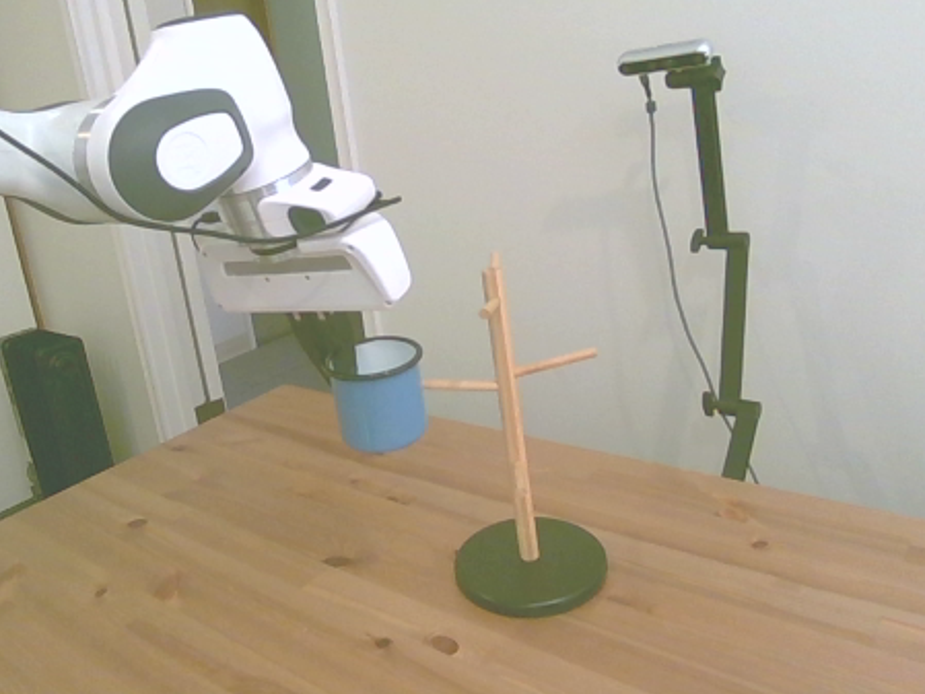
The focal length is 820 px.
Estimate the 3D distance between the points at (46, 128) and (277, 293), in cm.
22.5
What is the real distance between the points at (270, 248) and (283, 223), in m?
0.04
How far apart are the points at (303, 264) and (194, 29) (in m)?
0.20
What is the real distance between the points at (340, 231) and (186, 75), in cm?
15.9
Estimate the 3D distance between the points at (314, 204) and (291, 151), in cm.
5.1
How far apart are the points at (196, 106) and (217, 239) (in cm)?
17.6
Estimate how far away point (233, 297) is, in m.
0.75
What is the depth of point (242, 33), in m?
0.60
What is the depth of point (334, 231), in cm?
63.5
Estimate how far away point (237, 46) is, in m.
0.60
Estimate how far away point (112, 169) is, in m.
0.54
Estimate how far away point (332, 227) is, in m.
0.63
